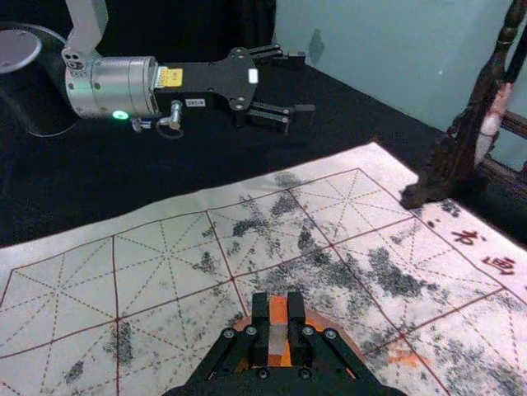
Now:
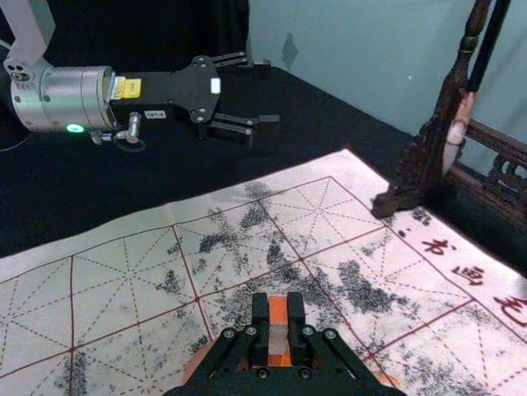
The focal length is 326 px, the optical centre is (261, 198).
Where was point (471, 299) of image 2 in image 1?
[502, 287]
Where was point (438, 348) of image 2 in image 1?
[469, 332]
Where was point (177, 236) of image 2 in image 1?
[211, 220]
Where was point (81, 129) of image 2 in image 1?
[126, 115]
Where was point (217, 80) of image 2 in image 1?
[255, 70]
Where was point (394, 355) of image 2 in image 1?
[424, 337]
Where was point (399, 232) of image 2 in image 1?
[428, 222]
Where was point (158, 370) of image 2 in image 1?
[198, 341]
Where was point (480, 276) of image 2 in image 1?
[511, 267]
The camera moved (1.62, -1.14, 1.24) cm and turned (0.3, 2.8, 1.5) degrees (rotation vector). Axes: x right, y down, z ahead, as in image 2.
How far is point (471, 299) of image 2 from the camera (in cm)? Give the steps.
In image 1: (502, 287)
Lens distortion: small
Corrected for the turn = (502, 287) rotated by (-0.3, -2.8, -1.5) degrees = (481, 280)
Parallax in y = 280 - 299 = -19 px
Pixels from centre = 280 - 198 = 82 px
Depth = (focal length × move down - pixels from centre × move ahead) / parallax = (326 × (-1.14) - 82 × 1.24) / (-19) = (-371.64 - 101.68) / (-19) = -473.32 / (-19) = 24.9 cm
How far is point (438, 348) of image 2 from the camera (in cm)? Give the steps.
In image 1: (469, 332)
Lens distortion: small
Corrected for the turn = (469, 332) rotated by (-0.3, -2.8, -1.5) degrees = (451, 325)
Parallax in y = 325 - 348 = -23 px
Pixels from centre = 325 - 198 = 127 px
Depth = (focal length × move down - pixels from centre × move ahead) / parallax = (326 × (-1.14) - 127 × 1.24) / (-23) = (-371.64 - 157.48) / (-23) = -529.12 / (-23) = 23.0 cm
